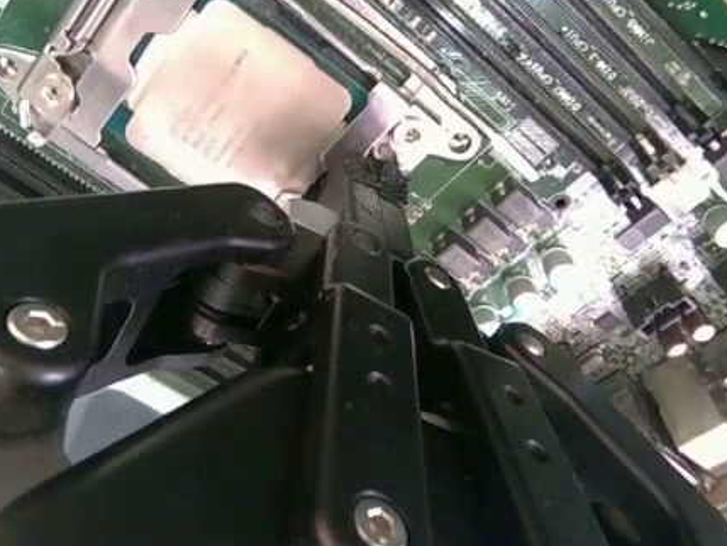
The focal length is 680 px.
**Question:** Depth of the cpu near 226,97 from the viewer, in inches? A rough figure will do.
**Answer:** Roughly 6in

**Question:** Depth of the point at 249,440 from the viewer, in inches? A rough figure will do.
**Answer:** Roughly 3in

**Question:** Depth of the point at 116,387 from the viewer, in inches? A rough figure will do.
**Answer:** Roughly 8in

**Question:** Depth of the point at 134,295 from the viewer, in inches? A rough figure will do.
**Answer:** Roughly 4in

**Question:** Depth of the point at 402,324 from the viewer, in inches? A rough figure will do.
**Answer:** Roughly 4in

**Question:** Depth of the point at 439,119 from the viewer, in inches? A rough figure will do.
**Answer:** Roughly 6in

